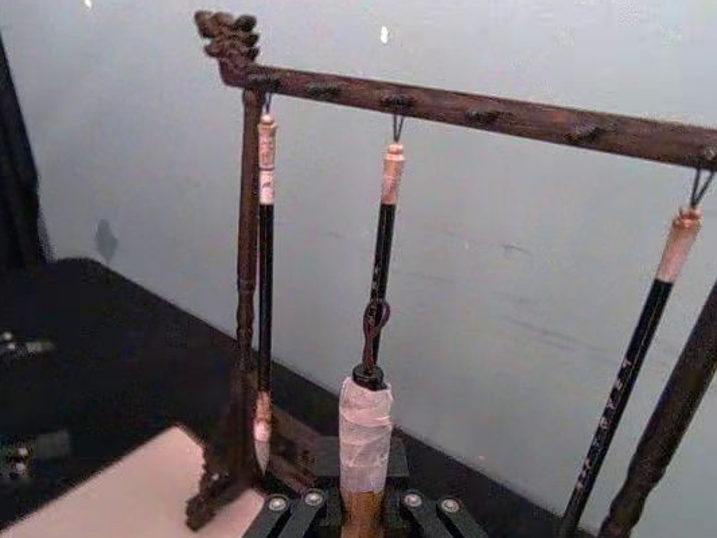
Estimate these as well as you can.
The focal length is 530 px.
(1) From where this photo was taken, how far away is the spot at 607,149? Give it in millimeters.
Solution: 200
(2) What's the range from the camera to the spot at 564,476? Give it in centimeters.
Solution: 44.2
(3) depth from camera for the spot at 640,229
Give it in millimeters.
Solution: 350
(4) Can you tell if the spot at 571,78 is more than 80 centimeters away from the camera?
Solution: No.
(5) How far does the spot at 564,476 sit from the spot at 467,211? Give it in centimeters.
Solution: 23.6
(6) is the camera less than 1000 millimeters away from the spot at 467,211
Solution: Yes.
